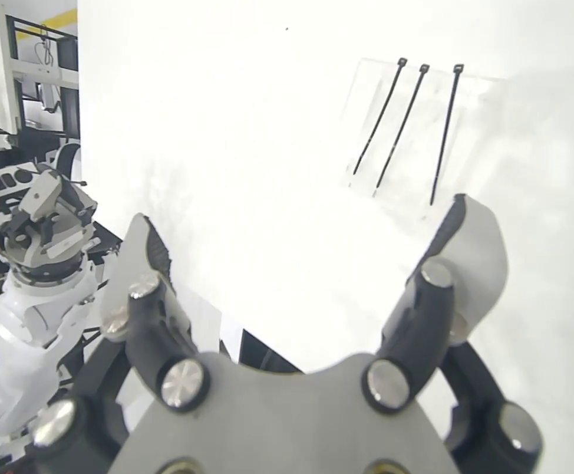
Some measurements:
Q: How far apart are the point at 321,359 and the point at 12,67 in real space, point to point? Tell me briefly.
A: Close to 170.8 centimetres.
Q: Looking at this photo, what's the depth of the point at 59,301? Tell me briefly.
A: About 38.0 centimetres from the camera.
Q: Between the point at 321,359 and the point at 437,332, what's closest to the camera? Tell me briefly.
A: Pretty sure it's the point at 437,332.
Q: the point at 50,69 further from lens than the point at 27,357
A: Yep.
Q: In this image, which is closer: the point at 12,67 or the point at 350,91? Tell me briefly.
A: That would be the point at 350,91.
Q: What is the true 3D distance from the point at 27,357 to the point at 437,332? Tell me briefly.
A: Looks like 54.6 centimetres.
